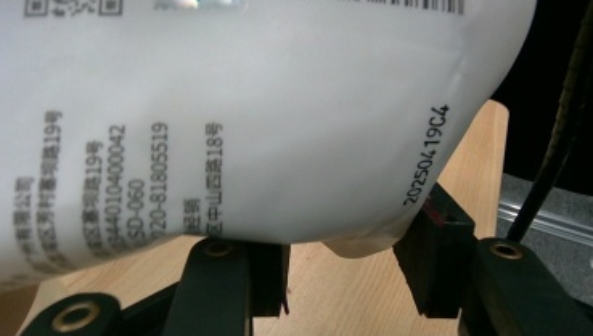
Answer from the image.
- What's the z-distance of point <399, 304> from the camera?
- 18 cm
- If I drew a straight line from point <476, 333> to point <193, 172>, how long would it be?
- 6 cm
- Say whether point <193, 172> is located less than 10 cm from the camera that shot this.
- Yep
